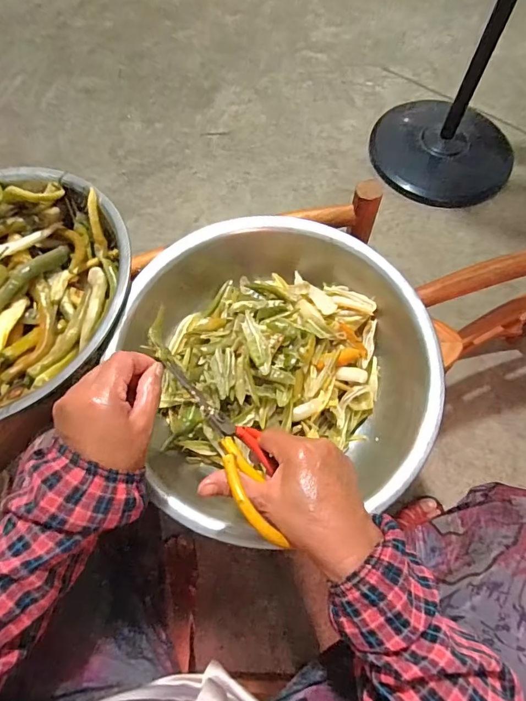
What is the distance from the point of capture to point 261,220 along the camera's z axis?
52.1cm

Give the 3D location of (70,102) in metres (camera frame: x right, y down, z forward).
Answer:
(-0.603, -0.779, 1.358)

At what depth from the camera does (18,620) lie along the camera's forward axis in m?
0.296

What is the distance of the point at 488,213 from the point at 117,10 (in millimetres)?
1492

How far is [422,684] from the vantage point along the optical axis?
29.5cm

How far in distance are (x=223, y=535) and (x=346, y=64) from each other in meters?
1.557

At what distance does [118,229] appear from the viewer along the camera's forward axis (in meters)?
0.507

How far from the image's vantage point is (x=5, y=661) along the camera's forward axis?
291mm

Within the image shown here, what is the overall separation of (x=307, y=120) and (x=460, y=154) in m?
0.455

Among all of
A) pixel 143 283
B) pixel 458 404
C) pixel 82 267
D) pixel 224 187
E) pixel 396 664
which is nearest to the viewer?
pixel 396 664

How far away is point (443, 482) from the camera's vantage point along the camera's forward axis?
0.878 m

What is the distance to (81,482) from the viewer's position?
308 mm

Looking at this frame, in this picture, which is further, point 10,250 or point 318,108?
point 318,108

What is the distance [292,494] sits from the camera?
33.1 cm

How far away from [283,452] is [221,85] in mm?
1392

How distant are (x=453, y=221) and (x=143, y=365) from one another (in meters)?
1.038

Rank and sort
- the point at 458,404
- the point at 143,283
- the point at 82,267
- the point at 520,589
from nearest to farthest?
the point at 520,589, the point at 143,283, the point at 82,267, the point at 458,404

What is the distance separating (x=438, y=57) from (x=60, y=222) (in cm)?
145.1

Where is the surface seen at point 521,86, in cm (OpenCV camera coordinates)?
(83.1, -84.8, 139.0)

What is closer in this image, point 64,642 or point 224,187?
point 64,642

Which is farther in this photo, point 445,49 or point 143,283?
point 445,49

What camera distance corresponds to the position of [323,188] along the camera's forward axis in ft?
3.961

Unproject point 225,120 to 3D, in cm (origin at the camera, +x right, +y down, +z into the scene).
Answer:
(-11.2, -69.6, 130.9)
